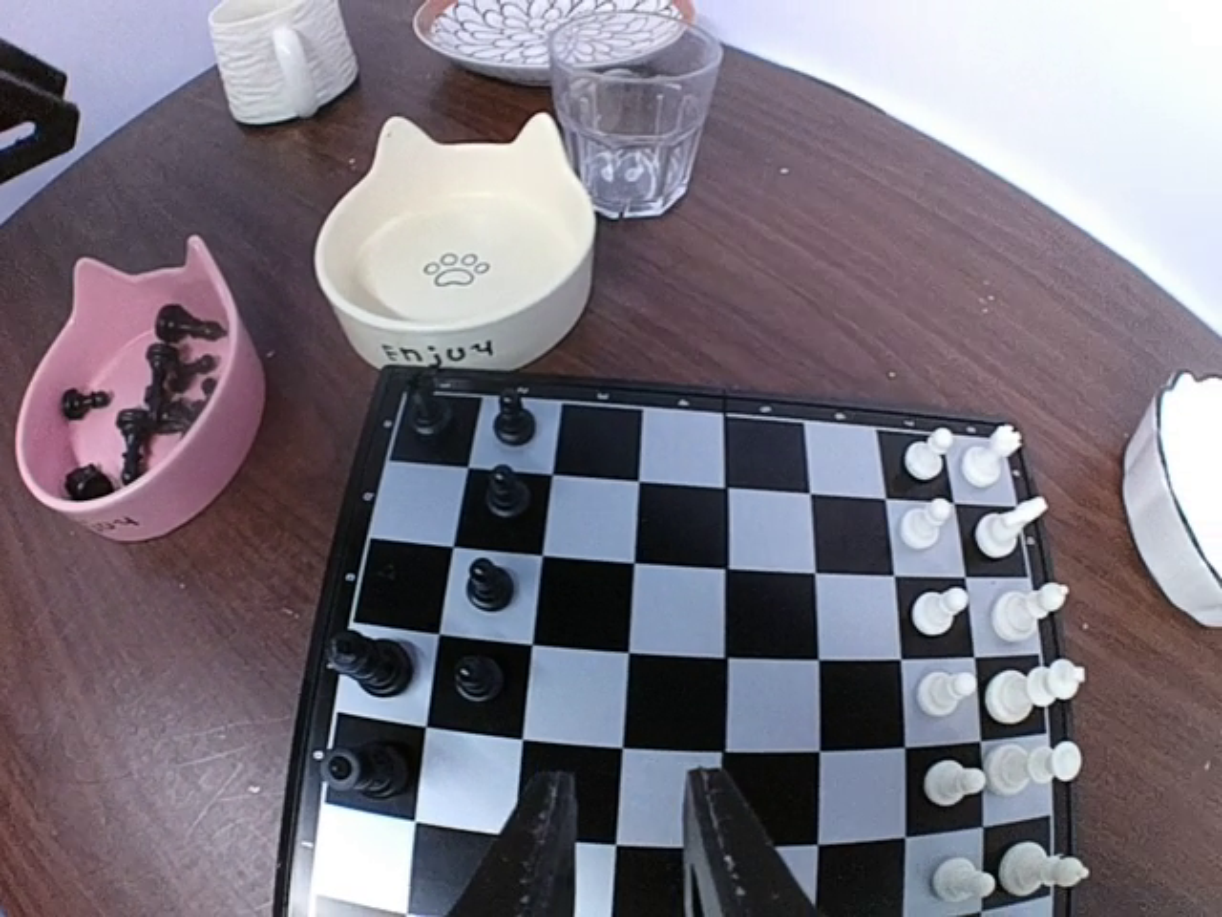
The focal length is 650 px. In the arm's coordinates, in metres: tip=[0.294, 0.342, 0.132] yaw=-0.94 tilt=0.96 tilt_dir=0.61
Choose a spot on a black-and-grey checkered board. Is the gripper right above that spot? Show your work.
Black-and-grey checkered board: at (718, 577)
Where the gripper would land: (620, 803)
Offset right in the picture ≈ 0.035 m
Offset up in the picture ≈ 0.075 m
Picture right, in the arm's axes = (cos(yaw), sin(yaw)) = (cos(-0.94), sin(-0.94)) = (0.590, -0.808)
Picture up, in the arm's axes = (-sin(yaw), cos(yaw)) = (0.808, 0.590)
Move = offset right × picture right + offset up × picture up = 0.035 × (0.590, -0.808) + 0.075 × (0.808, 0.590) = (0.081, 0.016) m
New position = tip + move = (0.294, 0.342) + (0.081, 0.016) = (0.375, 0.358) m
Length of the move = √(0.081² + 0.016²) = 0.083 m
Lined up (within 0.02 m)? 0.083 ≥ 0.02, so no
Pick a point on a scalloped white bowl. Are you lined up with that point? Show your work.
Scalloped white bowl: at (1177, 447)
Where the gripper would land: (620, 803)
Offset right in the picture ≈ 0.299 m
Offset up in the picture ≈ 0.132 m
Picture right, in the arm's axes = (cos(yaw), sin(yaw)) = (cos(-0.94), sin(-0.94)) = (0.590, -0.808)
Picture up, in the arm's axes = (-sin(yaw), cos(yaw)) = (0.808, 0.590)
Move = offset right × picture right + offset up × picture up = 0.299 × (0.590, -0.808) + 0.132 × (0.808, 0.590) = (0.283, -0.164) m
New position = tip + move = (0.294, 0.342) + (0.283, -0.164) = (0.577, 0.178) m
Length of the move = √(0.283² + (-0.164)²) = 0.327 m
Lined up (within 0.02 m)? 0.327 ≥ 0.02, so no
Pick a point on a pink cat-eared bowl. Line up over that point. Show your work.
Pink cat-eared bowl: at (96, 354)
Where the gripper would land: (620, 803)
Offset right in the picture ≈ -0.265 m
Offset up in the picture ≈ 0.173 m
Picture right, in the arm's axes = (cos(yaw), sin(yaw)) = (cos(-0.94), sin(-0.94)) = (0.590, -0.808)
Picture up, in the arm's axes = (-sin(yaw), cos(yaw)) = (0.808, 0.590)
Move = offset right × picture right + offset up × picture up = -0.265 × (0.590, -0.808) + 0.173 × (0.808, 0.590) = (-0.017, 0.316) m
New position = tip + move = (0.294, 0.342) + (-0.017, 0.316) = (0.277, 0.658) m
Length of the move = √((-0.017)² + 0.316²) = 0.316 m
Lined up before moving (within 0.02 m)? 0.316 ≥ 0.02, so no
